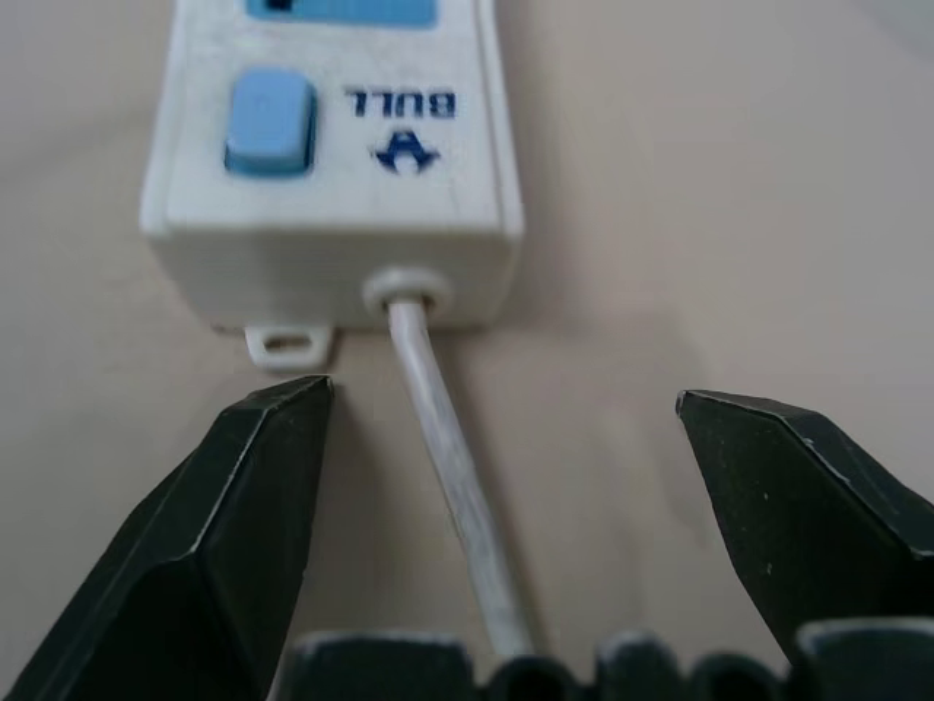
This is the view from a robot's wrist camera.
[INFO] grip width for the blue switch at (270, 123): 0.013 metres.
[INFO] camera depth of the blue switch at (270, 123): 0.089 metres.
